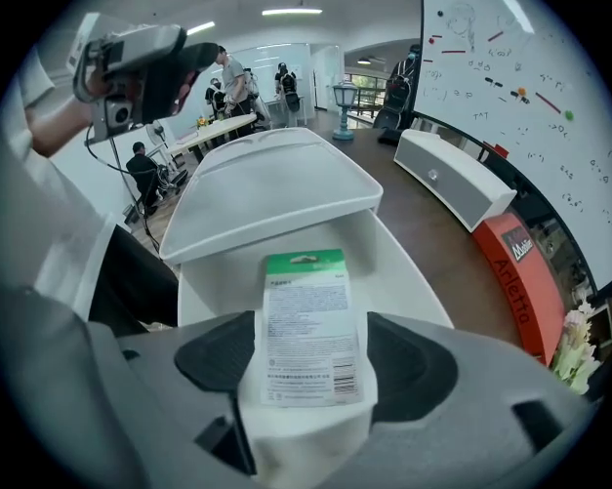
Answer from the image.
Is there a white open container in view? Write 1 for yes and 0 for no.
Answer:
1
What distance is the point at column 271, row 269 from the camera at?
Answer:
0.128 metres
